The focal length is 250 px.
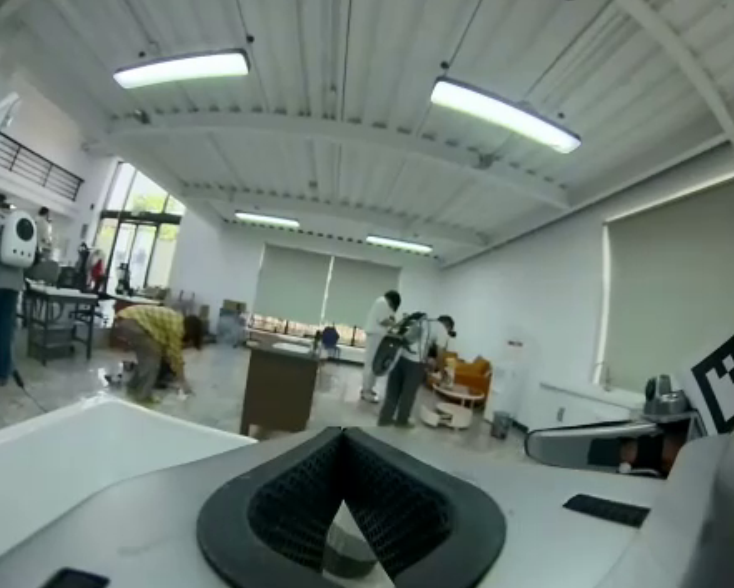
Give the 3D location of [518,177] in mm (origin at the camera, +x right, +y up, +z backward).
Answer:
(1601, 1222, -2380)

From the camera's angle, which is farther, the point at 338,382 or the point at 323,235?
the point at 323,235

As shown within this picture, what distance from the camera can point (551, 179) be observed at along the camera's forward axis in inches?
94.95

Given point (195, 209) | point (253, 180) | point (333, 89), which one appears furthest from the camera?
point (195, 209)

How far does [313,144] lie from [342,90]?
870 millimetres

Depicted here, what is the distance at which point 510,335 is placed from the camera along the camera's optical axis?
3.538m

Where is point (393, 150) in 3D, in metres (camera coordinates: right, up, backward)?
(0.271, 1.357, -2.246)

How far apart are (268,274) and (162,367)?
284.1 centimetres

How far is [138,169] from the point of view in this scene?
259.7cm

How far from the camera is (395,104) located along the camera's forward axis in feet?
6.297

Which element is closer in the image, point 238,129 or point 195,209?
point 238,129

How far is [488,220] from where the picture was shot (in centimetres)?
378.8

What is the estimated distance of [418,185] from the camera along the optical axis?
3.205m

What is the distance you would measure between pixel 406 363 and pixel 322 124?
2.477 metres

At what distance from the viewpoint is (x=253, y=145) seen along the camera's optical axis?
8.605 ft

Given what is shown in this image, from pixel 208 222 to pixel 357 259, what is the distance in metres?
3.184

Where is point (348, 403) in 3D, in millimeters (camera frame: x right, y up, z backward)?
(-212, -1377, -2993)

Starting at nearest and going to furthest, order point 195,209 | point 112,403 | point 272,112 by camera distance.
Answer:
point 112,403 → point 272,112 → point 195,209

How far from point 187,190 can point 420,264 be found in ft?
15.141

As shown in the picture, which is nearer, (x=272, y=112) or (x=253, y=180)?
(x=272, y=112)

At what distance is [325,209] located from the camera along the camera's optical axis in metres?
4.031

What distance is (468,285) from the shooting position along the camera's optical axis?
16.231 ft

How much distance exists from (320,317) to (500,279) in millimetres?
3265
